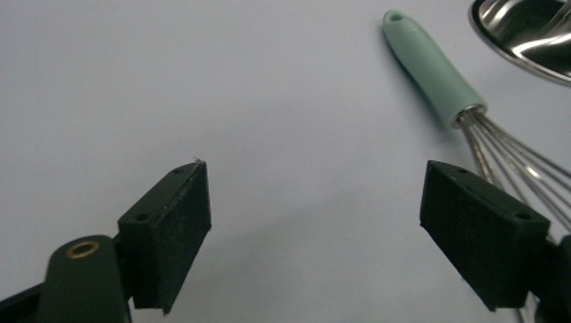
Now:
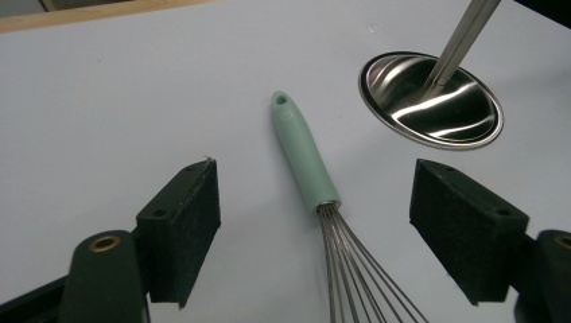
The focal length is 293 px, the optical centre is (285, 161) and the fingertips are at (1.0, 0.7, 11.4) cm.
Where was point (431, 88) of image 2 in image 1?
[561, 23]
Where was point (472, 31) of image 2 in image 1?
out of view
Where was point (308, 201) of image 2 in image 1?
[442, 112]
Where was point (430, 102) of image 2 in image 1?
[560, 38]
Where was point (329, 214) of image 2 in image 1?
[475, 121]
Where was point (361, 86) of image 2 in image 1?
[474, 18]
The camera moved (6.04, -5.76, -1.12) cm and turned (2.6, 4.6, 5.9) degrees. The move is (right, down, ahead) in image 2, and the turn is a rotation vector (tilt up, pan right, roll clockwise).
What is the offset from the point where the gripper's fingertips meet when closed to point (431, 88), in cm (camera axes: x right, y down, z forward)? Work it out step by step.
Same point in image 1: (561, 23)
Lens distortion: small
With the camera's turn undone = (561, 23) rotated by (-2.6, -4.6, -5.9) degrees = (501, 23)
Parallax in x = 501 − 431 = 70 px
Pixels from centre = 501 − 285 = 216 px
Depth = (focal length × move right − pixels from centre × move ahead) / parallax = (293 × 6.04 − 216 × (-1.12)) / 70 = (1769.72 − (-241.92)) / 70 = 2011.64 / 70 = 28.7 cm
Right of the camera ≈ 14.4 cm
Down from the camera ≈ -7.3 cm
From the fingertips = (right, down, depth) − fingertips = (14.4, -7.3, 28.7) − (1.0, 0.7, 11.4) = (13.4, -8.0, 17.3) cm
Between the fingers? no
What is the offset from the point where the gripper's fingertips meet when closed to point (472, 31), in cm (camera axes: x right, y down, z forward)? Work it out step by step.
Same point in image 1: out of view, so can't triangulate
Depth by eye ≈ 23.5 cm
Right of the camera ≈ 15.1 cm
Down from the camera ≈ -10.6 cm
From the fingertips = (right, down, depth) − fingertips = (15.1, -10.6, 23.5) − (1.0, 0.7, 11.4) = (14.1, -11.3, 12.1) cm
Between the fingers? no
